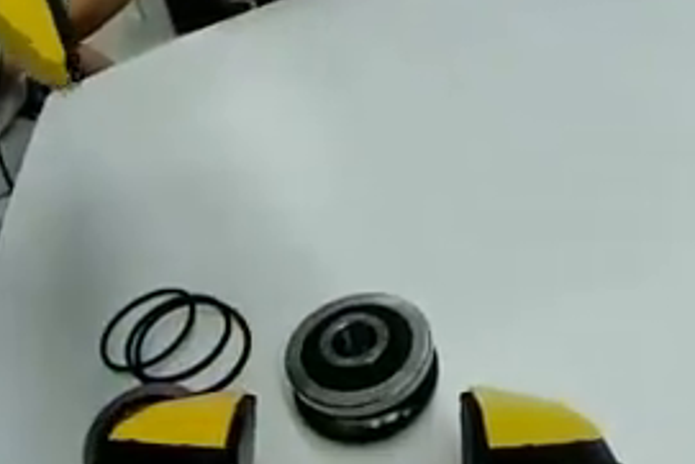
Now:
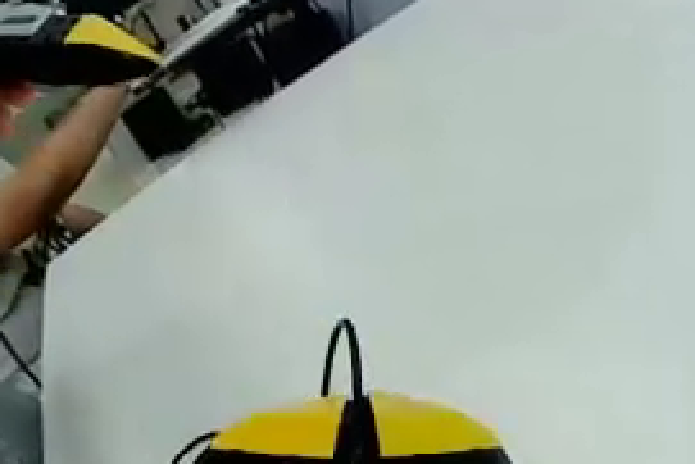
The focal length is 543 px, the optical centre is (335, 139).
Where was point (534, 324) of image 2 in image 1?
[554, 277]
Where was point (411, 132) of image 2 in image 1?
[460, 52]
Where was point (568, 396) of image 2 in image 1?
[575, 365]
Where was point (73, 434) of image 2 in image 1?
[24, 274]
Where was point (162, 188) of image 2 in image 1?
[185, 49]
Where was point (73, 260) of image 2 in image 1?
[76, 102]
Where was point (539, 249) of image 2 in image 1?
[575, 201]
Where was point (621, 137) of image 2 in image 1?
[681, 116]
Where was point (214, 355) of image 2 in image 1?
[195, 222]
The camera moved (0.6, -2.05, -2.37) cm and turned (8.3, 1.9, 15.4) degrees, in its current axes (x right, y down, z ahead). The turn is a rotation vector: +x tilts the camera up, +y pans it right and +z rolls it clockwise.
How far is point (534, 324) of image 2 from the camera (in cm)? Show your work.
Match in image 1: (554, 277)
Lens distortion: too large to triangulate
Estimated depth ~ 19.1 cm
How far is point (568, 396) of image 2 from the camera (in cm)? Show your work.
Match in image 1: (575, 365)
Lens distortion: too large to triangulate
Estimated depth ~ 15.6 cm
